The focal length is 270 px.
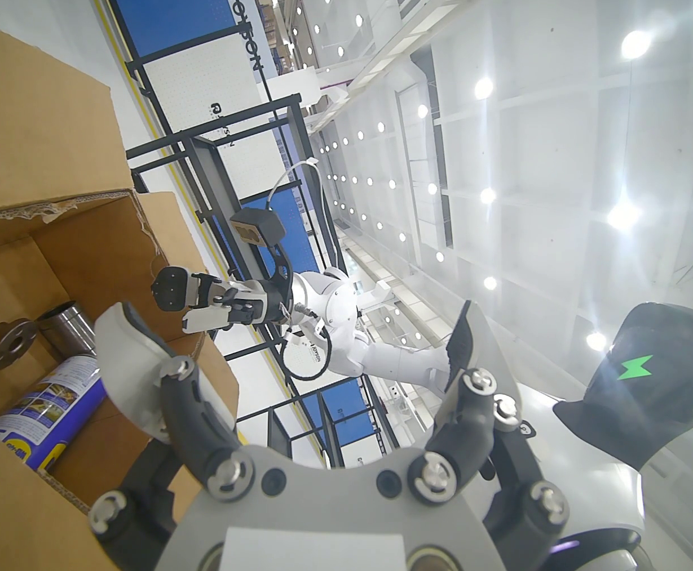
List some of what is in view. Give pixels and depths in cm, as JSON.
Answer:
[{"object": "white wall panels", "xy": [201, 64], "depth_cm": 226.1}]

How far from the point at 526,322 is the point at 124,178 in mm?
6051

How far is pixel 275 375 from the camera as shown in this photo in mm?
3335

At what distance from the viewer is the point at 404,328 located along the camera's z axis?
6610mm

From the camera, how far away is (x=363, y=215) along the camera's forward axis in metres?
7.487

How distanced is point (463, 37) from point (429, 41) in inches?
25.54

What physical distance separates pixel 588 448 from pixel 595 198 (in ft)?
15.470

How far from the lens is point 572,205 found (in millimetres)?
3850

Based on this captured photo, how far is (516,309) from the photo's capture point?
5.144 meters

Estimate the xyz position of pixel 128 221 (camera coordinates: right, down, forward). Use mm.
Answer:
(-290, -86, 338)

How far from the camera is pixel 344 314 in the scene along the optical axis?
17.12 inches

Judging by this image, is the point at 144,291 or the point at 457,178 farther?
the point at 457,178

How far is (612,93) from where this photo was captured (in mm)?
3105

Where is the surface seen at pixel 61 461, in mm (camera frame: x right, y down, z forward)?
(-288, 178, 228)

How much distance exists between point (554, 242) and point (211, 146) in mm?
4941

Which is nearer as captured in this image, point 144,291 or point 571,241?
point 144,291

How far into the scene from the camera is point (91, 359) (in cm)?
29.3
